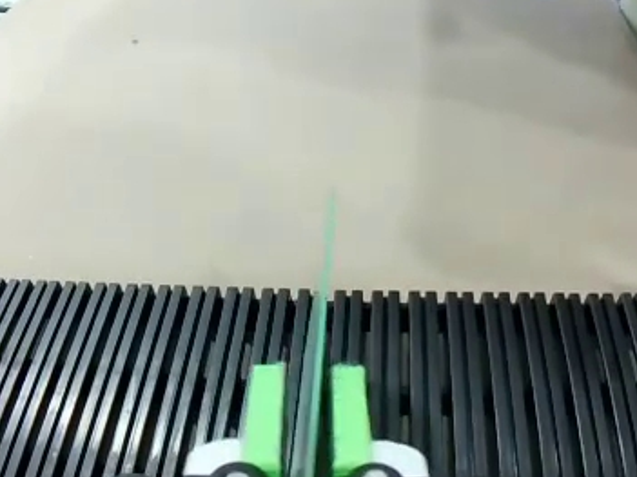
Do you think the spot at <262, 196> or the spot at <505, 336> is closer to the camera? Answer in a sentence.
=> The nearer to the camera, of the spot at <262, 196> and the spot at <505, 336>, is the spot at <505, 336>.
Do you think the spot at <634, 416> or the spot at <458, 267> is closer to the camera? Answer in a sentence.
=> The nearer to the camera, of the spot at <634, 416> and the spot at <458, 267>, is the spot at <634, 416>.
Do you think the spot at <117, 173> or the spot at <496, 447> is closer to the camera? Answer in a sentence.
=> The nearer to the camera, of the spot at <117, 173> and the spot at <496, 447>, is the spot at <496, 447>.
Quick one: depth of the spot at <269, 327>? Answer in a sentence.
=> From where the picture was taken, the spot at <269, 327> is about 0.276m away.
How far are the spot at <117, 173> and the spot at <496, 447> from each other? Answer in a sentence.
=> The spot at <117, 173> and the spot at <496, 447> sit about 0.275m from each other.
Tell me the distance between the spot at <269, 327> and the spot at <634, 416>. Answer in a sentence.
=> The actual distance between the spot at <269, 327> and the spot at <634, 416> is close to 0.156m.
Estimate the distance that separates the spot at <505, 336> and the spot at <262, 196>. Tell me briefly.
=> Straight-line distance, the spot at <505, 336> to the spot at <262, 196>: 0.161m.
